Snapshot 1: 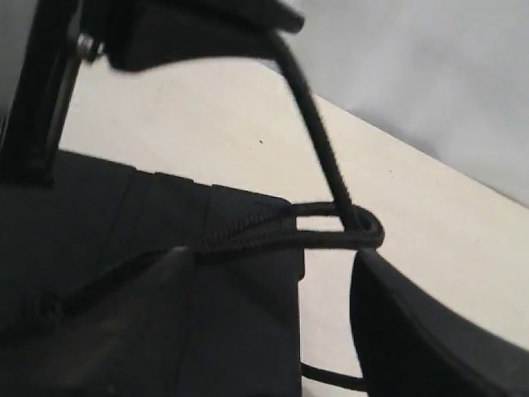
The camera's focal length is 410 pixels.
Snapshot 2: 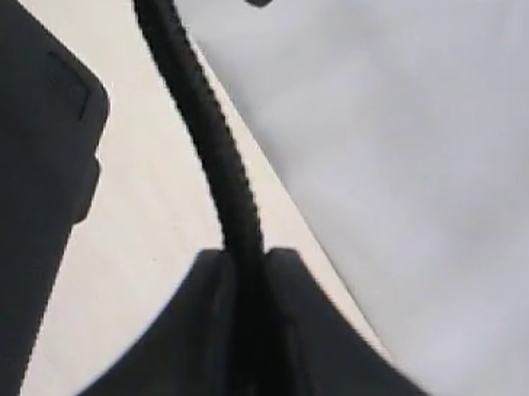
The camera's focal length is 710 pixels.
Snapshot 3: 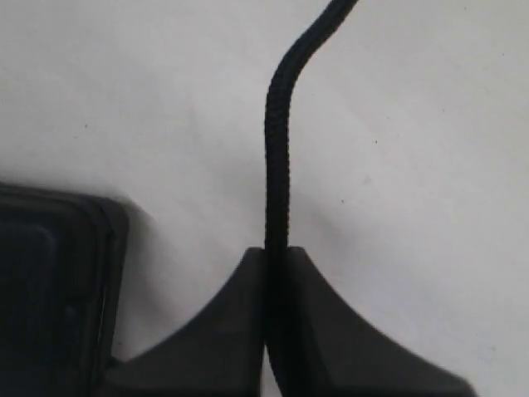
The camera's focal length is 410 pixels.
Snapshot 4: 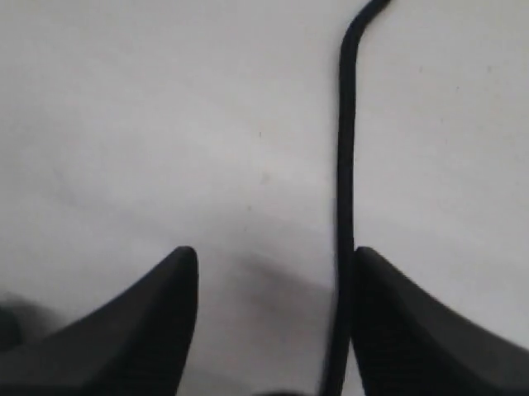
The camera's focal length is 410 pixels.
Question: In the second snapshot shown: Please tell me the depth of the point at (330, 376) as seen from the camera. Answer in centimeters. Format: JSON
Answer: {"answer_cm": 7.9}

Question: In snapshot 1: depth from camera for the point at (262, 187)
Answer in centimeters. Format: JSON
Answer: {"answer_cm": 37.5}

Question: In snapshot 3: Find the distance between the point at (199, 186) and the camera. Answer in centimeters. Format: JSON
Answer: {"answer_cm": 19.8}

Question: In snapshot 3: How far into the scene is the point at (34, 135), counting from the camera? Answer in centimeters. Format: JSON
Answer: {"answer_cm": 19.7}

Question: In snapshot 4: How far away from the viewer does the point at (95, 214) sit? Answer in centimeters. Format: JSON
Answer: {"answer_cm": 17.8}

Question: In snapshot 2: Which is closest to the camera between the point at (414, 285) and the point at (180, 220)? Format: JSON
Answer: {"answer": "point at (180, 220)"}

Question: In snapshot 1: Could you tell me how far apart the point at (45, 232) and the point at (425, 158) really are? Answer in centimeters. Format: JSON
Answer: {"answer_cm": 40.5}

